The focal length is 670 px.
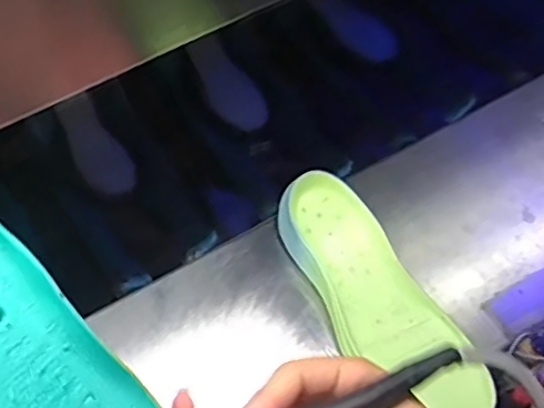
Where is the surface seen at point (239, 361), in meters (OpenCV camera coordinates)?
(-0.033, 0.158, 0.661)

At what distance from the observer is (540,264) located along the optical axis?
0.738 m

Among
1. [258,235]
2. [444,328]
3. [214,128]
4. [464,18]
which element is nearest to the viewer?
[444,328]

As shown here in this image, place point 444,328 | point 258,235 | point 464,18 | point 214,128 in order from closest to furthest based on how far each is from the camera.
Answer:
point 444,328
point 258,235
point 214,128
point 464,18

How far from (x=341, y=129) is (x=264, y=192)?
0.434ft

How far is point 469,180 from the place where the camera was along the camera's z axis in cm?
77.3

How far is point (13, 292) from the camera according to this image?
252mm

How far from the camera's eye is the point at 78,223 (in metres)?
0.784

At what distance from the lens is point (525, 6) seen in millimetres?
1021

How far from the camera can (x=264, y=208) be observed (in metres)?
0.808

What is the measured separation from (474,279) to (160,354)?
332mm

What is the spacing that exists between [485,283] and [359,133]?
0.820 feet

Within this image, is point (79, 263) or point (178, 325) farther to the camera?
point (79, 263)

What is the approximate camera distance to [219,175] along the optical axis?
0.829 meters

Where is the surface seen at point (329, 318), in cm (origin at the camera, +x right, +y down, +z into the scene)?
(5.5, 11.5, 67.7)

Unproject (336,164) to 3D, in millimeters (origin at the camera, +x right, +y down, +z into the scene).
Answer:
(75, -46, 849)

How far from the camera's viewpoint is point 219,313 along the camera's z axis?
683 mm

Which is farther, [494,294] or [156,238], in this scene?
[156,238]

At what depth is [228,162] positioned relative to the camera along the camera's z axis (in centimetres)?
83.3

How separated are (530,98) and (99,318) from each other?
549 mm

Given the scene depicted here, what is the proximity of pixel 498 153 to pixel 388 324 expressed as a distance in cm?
24.8

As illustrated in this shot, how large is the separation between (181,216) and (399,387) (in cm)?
55.5

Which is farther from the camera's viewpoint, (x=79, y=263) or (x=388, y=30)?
(x=388, y=30)
